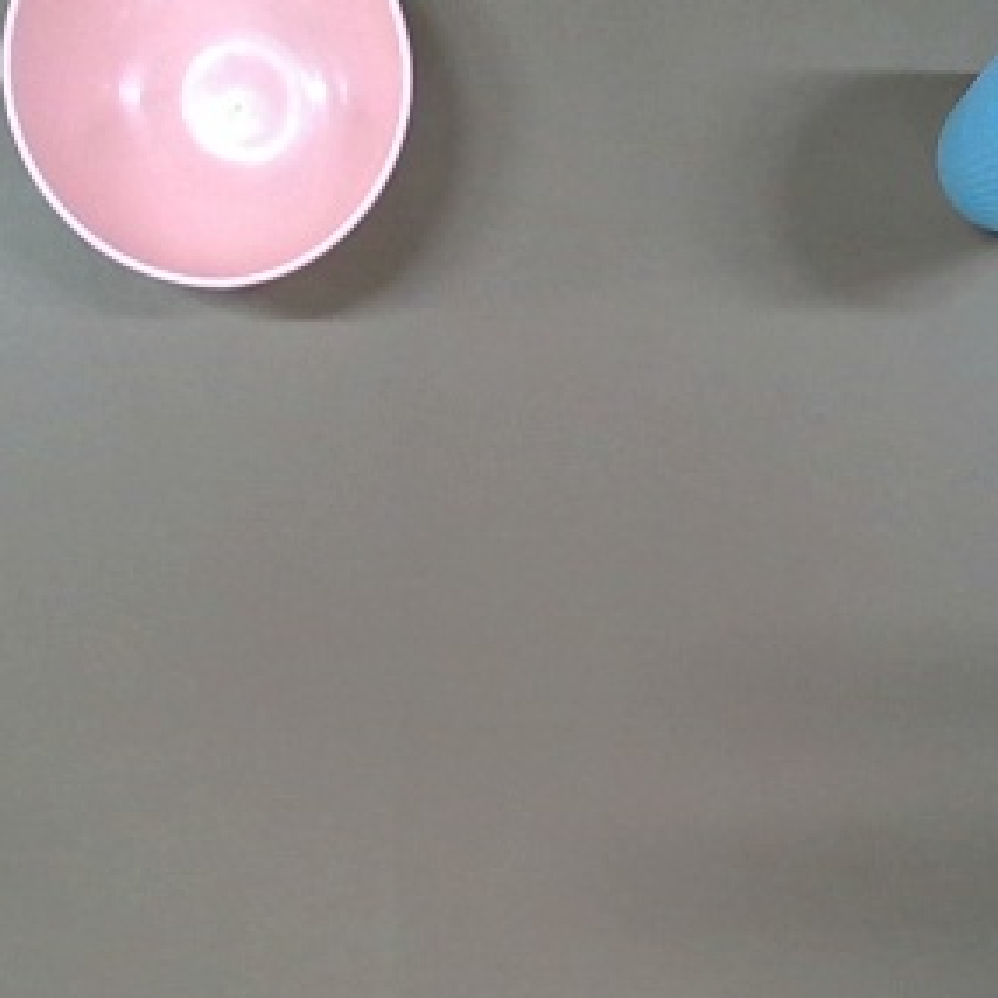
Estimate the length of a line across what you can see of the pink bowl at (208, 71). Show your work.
Real span ≈ 13.5 cm
Edge pixels: (1, 71), (411, 71)
Span in pixels = 411 − 1 = 410 px
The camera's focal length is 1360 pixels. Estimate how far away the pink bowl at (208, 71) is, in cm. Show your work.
Depth = focal length × real span ÷ span in pixels = 1360 × 13.5 ÷ 410 = 44.8 cm
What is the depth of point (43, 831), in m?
0.545
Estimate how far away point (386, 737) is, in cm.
53.6
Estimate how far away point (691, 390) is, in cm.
51.0
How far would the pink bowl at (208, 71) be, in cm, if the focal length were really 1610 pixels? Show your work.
Depth = focal length × real span ÷ span in pixels = 1610 × 13.5 ÷ 410 = 53.0 cm
